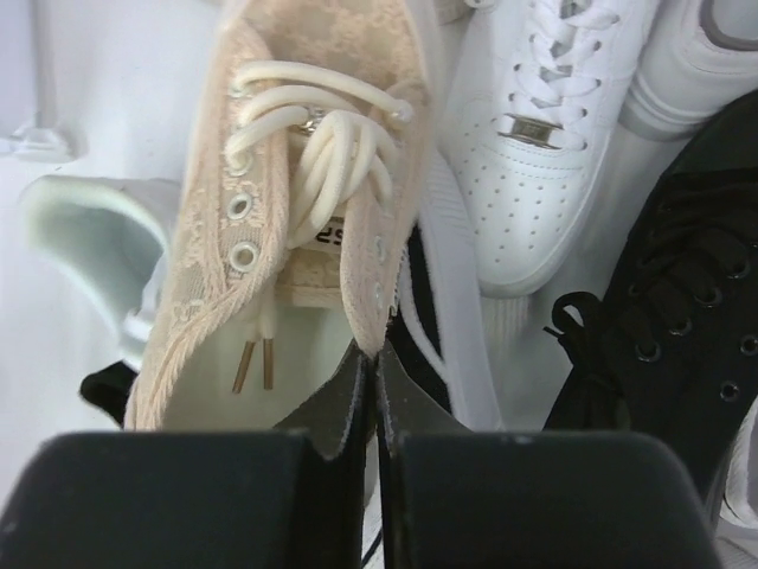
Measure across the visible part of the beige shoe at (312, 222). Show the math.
True size ≈ 6.8 cm
Edges: (184, 191), (403, 244)
Apparent size = √((403 − 184)² + (244 − 191)²) = 225 px
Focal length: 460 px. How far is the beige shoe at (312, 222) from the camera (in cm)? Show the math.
Depth = focal length × true size / apparent size = 460 × 6.8 / 225 = 13.9 cm
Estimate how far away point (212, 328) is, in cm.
12.5
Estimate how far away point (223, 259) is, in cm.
12.8
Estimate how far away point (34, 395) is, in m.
0.371
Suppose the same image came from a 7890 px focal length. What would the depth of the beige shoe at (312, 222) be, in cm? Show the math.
Depth = focal length × true size / apparent size = 7890 × 6.8 / 225 = 238.5 cm
